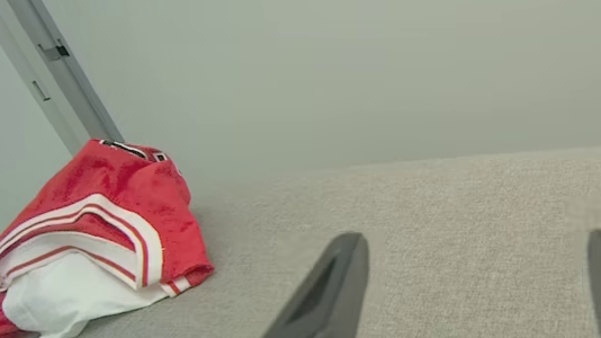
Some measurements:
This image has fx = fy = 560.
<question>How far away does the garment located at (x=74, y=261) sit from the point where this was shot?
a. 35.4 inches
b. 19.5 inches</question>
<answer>b</answer>
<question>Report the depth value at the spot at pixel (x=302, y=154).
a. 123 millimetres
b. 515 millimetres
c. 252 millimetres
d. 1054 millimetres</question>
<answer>d</answer>
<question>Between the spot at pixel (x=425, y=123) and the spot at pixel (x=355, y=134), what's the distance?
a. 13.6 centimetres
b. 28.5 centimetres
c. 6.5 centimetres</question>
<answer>a</answer>
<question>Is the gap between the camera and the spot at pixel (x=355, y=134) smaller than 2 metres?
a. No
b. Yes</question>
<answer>b</answer>
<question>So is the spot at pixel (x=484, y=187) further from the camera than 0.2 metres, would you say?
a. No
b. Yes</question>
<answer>b</answer>
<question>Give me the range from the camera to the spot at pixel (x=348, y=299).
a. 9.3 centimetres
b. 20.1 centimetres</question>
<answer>a</answer>
